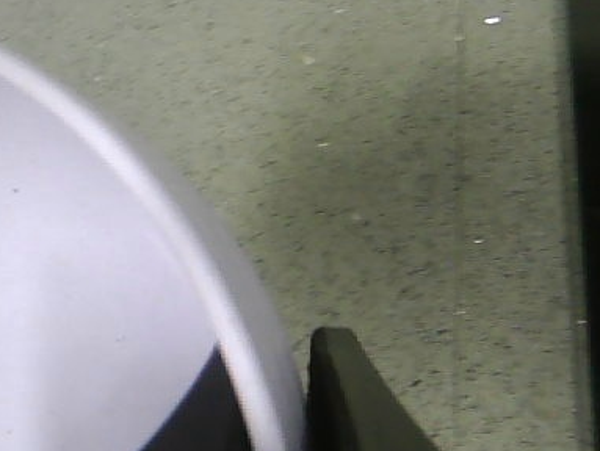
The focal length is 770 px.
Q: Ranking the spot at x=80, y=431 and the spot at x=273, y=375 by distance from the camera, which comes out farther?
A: The spot at x=80, y=431.
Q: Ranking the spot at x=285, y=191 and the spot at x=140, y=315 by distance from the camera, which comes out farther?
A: The spot at x=285, y=191.
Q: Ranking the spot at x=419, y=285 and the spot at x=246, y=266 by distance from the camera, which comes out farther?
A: The spot at x=419, y=285.
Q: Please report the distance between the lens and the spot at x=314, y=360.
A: 4.3 inches.
